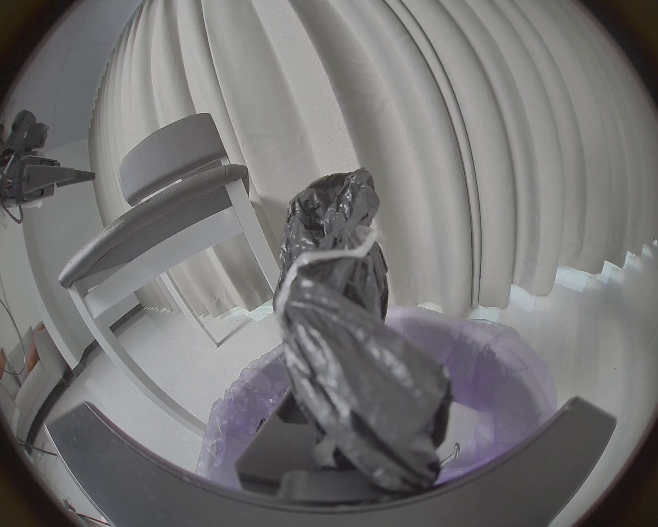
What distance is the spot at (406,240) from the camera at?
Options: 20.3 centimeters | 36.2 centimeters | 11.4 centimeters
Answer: 36.2 centimeters
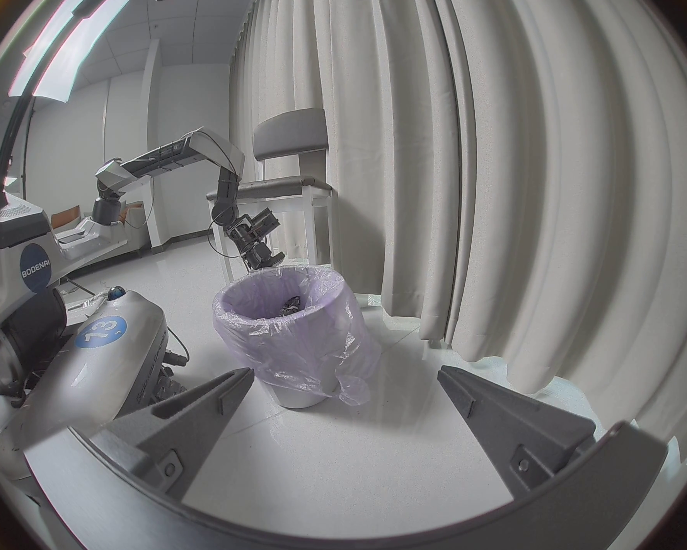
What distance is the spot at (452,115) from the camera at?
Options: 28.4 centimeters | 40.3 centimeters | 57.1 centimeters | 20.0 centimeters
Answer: 28.4 centimeters
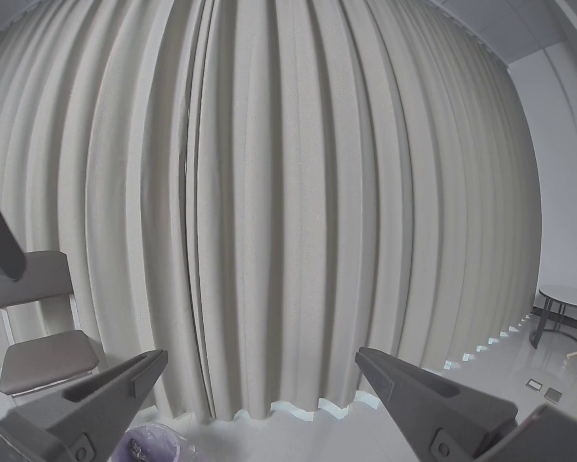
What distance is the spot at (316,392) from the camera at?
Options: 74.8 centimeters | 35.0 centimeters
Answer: 74.8 centimeters
